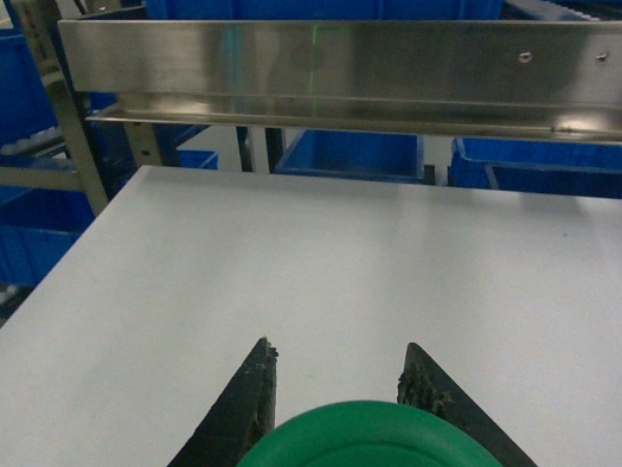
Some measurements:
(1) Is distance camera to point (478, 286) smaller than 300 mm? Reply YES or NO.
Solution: NO.
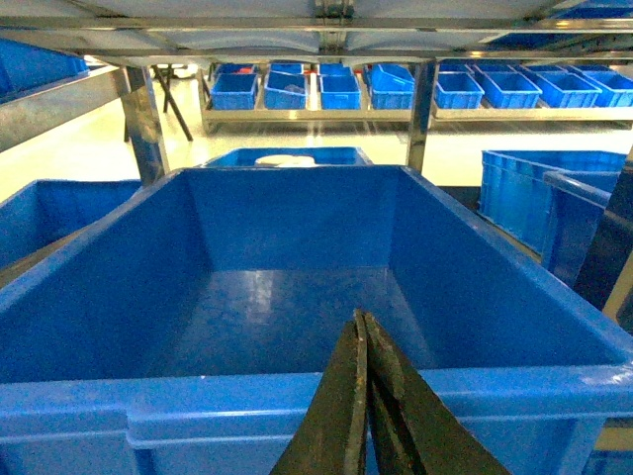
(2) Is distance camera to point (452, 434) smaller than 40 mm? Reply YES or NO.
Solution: NO.
